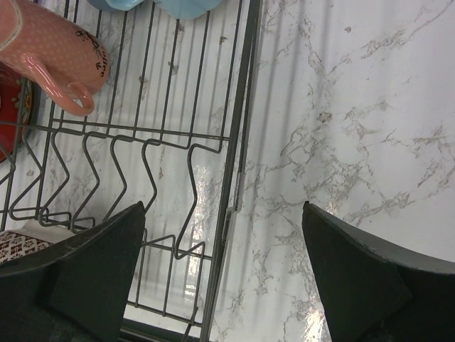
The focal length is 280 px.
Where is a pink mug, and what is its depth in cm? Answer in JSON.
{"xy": [57, 57], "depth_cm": 22.8}
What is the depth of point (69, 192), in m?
0.316
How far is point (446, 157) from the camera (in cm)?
23.0
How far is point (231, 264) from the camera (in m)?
0.269
